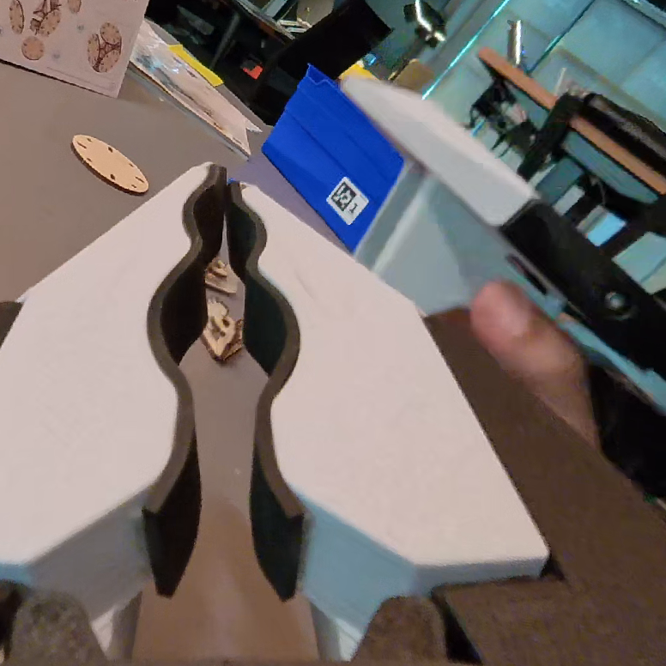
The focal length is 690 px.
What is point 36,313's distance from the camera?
0.091 meters

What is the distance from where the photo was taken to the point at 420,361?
9.0cm

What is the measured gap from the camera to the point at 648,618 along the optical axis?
68 millimetres

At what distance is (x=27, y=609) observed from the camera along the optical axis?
0.199ft

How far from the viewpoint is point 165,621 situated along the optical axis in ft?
0.623

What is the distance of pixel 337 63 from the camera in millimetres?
2684

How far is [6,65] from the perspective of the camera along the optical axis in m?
0.398

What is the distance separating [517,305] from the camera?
228 mm

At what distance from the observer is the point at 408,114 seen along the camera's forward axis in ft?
0.677
